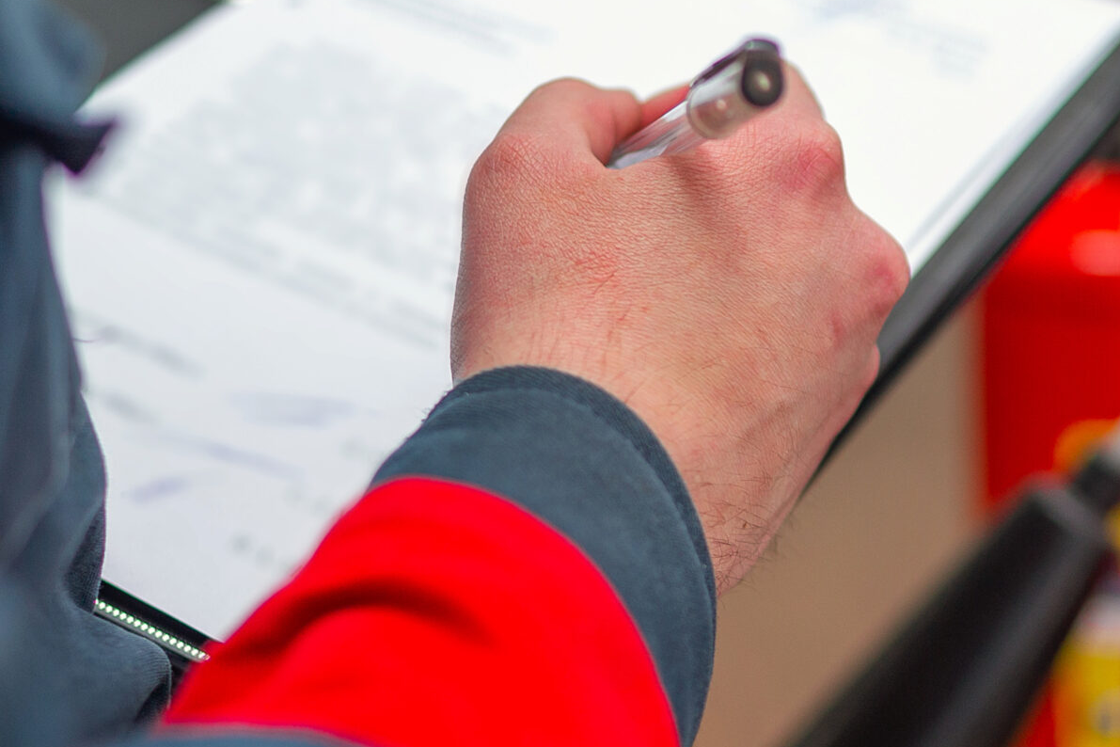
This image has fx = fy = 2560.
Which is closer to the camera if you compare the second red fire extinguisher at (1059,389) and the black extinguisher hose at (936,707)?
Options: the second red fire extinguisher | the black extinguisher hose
the black extinguisher hose
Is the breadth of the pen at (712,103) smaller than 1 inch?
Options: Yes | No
Yes
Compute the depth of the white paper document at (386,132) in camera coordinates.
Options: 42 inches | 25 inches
25 inches
